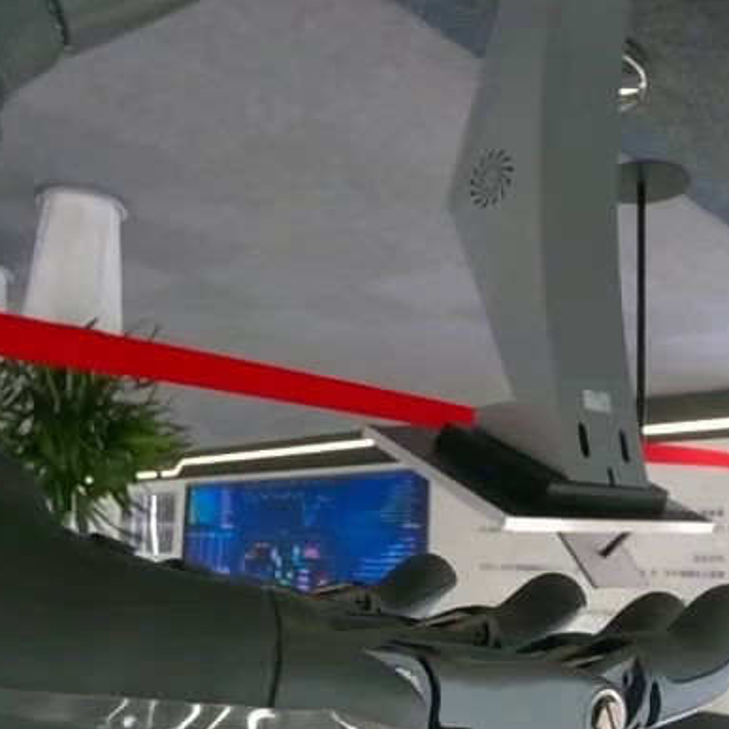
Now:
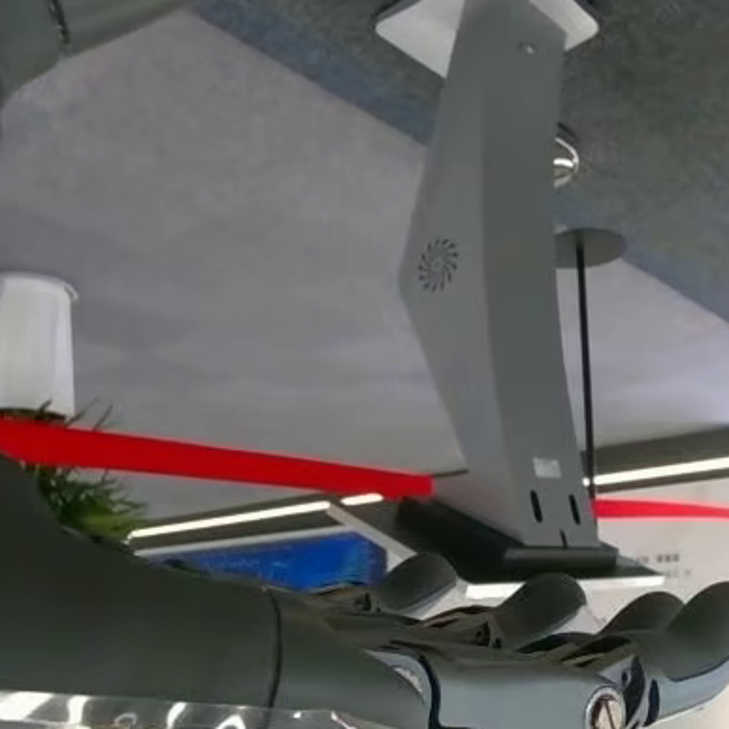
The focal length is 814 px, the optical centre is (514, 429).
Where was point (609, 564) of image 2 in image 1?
[657, 506]
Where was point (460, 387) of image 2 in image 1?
[509, 311]
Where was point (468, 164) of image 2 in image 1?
[528, 71]
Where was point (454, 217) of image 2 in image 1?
[511, 128]
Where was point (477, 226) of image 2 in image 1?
[535, 139]
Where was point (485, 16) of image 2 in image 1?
out of view
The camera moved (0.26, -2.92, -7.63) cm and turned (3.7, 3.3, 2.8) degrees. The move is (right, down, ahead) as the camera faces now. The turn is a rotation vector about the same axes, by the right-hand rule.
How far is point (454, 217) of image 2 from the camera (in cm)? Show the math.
Match in image 1: (511, 128)
Lens distortion: small
Without the rotation = (511, 128) rotated by (-3.7, -3.3, -2.8) degrees = (451, 187)
Disparity in y = 187 - 217 = -30 px
Pixels from centre = 187 - 429 = -242 px
Depth = (focal length · move down - pixels from centre · move ahead) / disparity = (814 · (-2.92) - (-242) · (-7.63)) / (-30) = (-2376.88 - 1846.46) / (-30) = -4223.34 / (-30) = 140.8 cm
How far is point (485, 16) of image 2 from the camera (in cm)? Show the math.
Match in image 1: out of view, so can't triangulate
Depth by eye ≈ 145.2 cm
